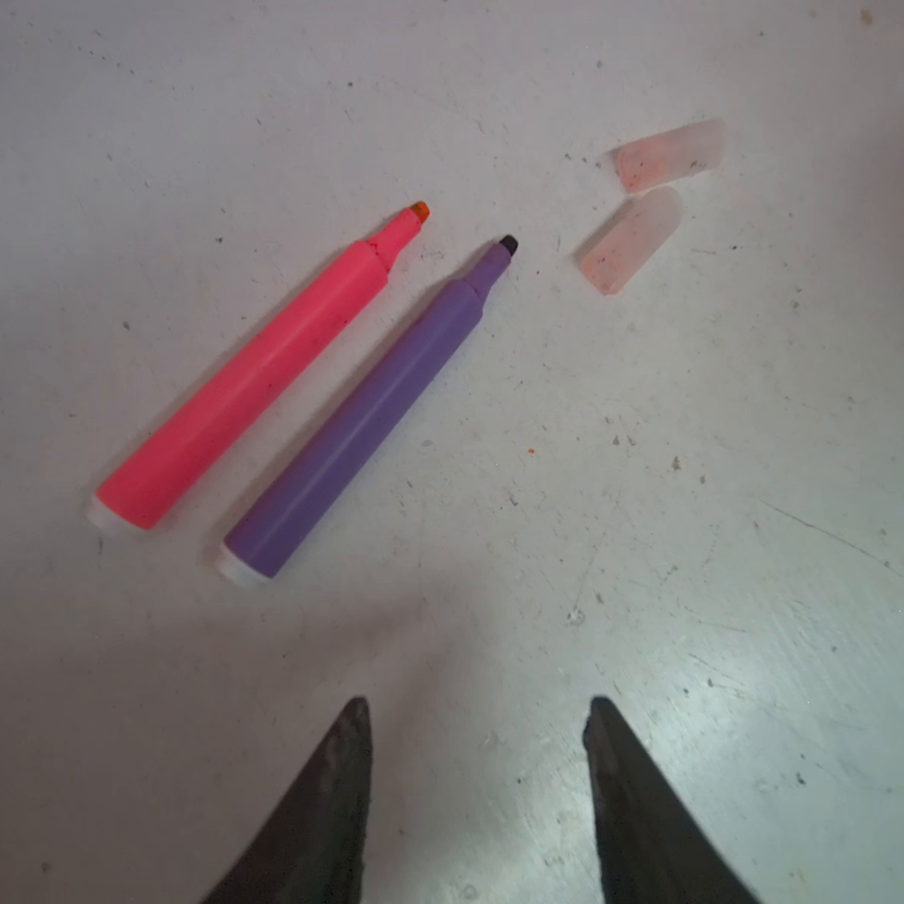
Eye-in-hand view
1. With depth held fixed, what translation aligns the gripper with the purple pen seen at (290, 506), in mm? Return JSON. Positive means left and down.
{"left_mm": 47, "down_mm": -16}
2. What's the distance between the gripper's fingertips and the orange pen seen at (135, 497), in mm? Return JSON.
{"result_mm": 96}
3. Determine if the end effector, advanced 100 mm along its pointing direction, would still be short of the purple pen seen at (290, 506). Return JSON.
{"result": false}
